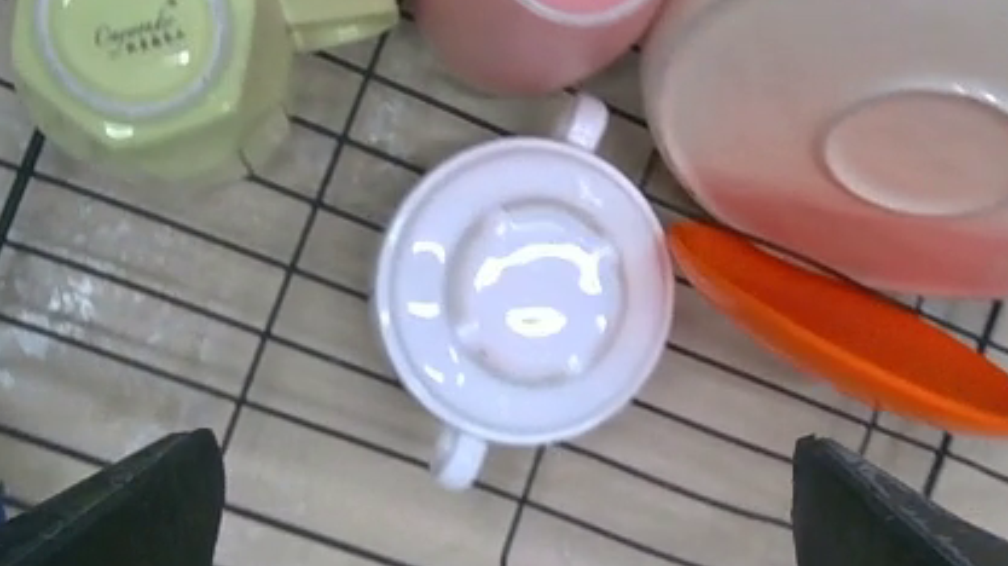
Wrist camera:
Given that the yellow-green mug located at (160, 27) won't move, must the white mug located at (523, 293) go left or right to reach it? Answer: left
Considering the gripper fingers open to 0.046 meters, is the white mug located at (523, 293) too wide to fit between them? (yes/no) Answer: yes
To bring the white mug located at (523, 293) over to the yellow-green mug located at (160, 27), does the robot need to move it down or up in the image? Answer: up
